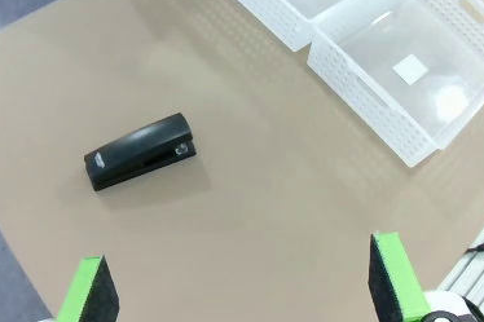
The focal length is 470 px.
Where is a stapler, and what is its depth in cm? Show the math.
Location: (140, 150)
Edge pixels: (87, 171), (190, 132)
Size in the image = √((190 - 87)² + (171 - 132)²) = 110 px
Real size ≈ 11.4 cm
Distance from the camera = focal length × real size / size in the image = 470 × 11.4 / 110 = 48.7 cm
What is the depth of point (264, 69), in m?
0.599
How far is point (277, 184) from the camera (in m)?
0.519
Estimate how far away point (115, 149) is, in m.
0.473
